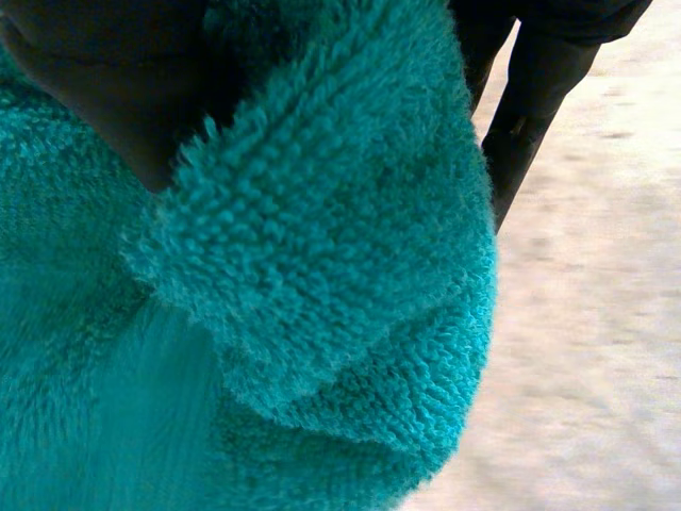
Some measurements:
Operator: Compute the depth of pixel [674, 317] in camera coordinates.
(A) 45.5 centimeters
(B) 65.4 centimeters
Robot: (A)
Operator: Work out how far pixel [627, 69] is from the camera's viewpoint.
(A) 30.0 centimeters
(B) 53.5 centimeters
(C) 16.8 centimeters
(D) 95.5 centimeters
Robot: (B)
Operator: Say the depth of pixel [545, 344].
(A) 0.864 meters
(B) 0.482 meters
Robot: (B)
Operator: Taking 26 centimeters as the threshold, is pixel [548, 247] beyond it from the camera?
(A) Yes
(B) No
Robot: (A)
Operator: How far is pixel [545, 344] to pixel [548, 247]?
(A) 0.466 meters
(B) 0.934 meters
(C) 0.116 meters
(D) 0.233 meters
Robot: (C)
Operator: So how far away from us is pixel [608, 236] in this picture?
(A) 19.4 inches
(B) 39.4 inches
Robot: (A)
